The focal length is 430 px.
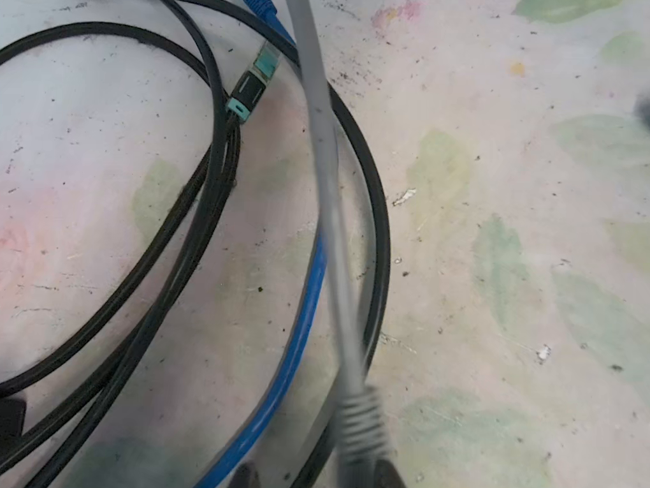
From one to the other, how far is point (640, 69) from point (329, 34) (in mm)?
149

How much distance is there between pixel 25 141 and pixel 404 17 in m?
0.231

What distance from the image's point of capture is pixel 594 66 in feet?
0.657

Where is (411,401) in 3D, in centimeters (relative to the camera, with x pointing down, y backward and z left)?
(5.5, -16.4, -3.2)

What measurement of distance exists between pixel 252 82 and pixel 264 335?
116mm

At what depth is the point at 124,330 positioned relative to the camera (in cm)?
19.5

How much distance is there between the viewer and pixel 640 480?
5.70 inches

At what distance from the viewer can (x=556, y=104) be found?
0.645 ft

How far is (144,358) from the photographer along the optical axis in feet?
0.618

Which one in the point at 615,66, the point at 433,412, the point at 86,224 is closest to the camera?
the point at 433,412

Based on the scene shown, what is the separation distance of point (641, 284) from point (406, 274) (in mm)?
86

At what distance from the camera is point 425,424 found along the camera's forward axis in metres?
0.161

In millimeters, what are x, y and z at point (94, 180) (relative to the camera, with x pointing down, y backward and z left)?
(-32, -229, 127)

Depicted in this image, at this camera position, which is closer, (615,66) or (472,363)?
(472,363)

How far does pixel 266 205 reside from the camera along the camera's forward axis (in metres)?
0.205

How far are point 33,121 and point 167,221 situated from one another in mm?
130

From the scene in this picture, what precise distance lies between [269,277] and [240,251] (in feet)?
0.064

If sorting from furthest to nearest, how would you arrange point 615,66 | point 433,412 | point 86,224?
point 86,224, point 615,66, point 433,412

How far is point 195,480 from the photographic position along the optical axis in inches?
6.59

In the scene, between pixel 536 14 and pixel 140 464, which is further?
pixel 536 14

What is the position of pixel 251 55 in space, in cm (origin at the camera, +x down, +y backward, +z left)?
(-10.0, -24.0, 4.3)

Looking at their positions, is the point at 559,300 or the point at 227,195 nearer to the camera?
the point at 559,300

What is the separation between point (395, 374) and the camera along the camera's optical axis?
0.169 m
